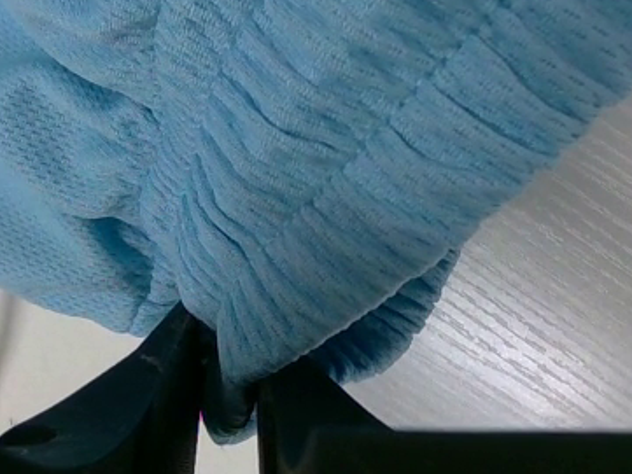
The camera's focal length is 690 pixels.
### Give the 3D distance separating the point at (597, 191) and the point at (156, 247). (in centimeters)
9.1

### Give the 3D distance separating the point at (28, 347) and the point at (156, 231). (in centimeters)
8.6

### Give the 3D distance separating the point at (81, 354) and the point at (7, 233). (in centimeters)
5.5

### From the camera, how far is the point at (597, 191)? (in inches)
5.6

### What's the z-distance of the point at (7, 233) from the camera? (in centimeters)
15.1

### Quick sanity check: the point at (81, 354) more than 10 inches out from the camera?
Nope

